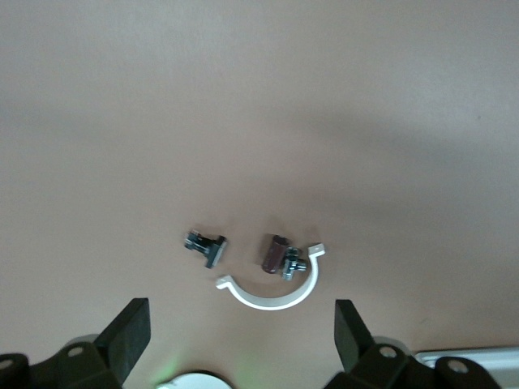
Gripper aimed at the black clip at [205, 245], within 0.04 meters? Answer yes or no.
no
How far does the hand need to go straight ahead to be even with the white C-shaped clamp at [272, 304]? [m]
0.401 meters
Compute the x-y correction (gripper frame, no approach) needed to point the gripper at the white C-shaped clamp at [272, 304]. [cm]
right 2.8 centimeters / down 16.9 centimeters
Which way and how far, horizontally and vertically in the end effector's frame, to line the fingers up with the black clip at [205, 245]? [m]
left 0.086 meters / down 0.051 meters
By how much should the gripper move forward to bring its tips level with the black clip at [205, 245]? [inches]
14.4 inches
